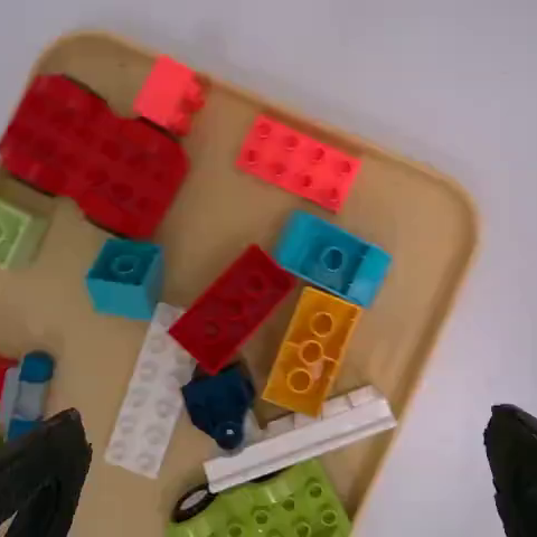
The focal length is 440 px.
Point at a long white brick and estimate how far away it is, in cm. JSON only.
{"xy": [150, 395], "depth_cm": 24.6}
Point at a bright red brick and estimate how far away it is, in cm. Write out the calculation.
Pixel: (300, 161)
Edge pixels: (244, 139), (349, 186)
Span in the image = √((349 - 244)² + (186 - 139)²) = 115 px
Real span ≈ 6.5 cm
Distance = focal length · real span / span in the image = 440 · 6.5 / 115 = 24.9 cm
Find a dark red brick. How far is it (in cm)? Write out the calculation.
Pixel: (232, 309)
Edge pixels: (190, 353), (276, 264)
Span in the image = √((276 - 190)² + (353 - 264)²) = 124 px
Real span ≈ 6.4 cm
Distance = focal length · real span / span in the image = 440 · 6.4 / 124 = 22.7 cm
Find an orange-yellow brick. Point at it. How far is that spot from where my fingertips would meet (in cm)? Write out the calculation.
Where the fingertips would meet: at (288, 431), depth ≈ 9.5 cm
Orange-yellow brick: at (313, 349), depth ≈ 23.4 cm
Ahead = object depth - fingertip depth = 23.4 - 9.5 = 13.9 cm
Right of the fingertips ≈ 1.4 cm
Down from the fingertips ≈ 0.7 cm
Total distance = √(ahead² + right² + down²) = √(13.9² + 1.4² + 0.7²) = 14.0 cm
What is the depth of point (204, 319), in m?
0.221
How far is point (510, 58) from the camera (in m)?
0.252
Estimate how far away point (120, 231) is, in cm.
23.0
